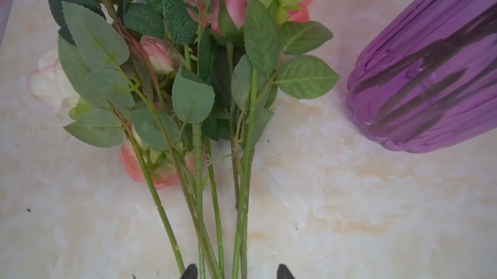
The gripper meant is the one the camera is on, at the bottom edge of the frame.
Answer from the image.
Aligning with the purple vase seen at (435, 80). Lateral correction? Vertical correction? I need it in cm. Answer: 12.1 centimeters right and 7.8 centimeters up to line up with the purple vase seen at (435, 80).
how far till the fingertips are even with the purple vase seen at (435, 80)
I need it in cm. Answer: Roughly 6.2 centimeters.
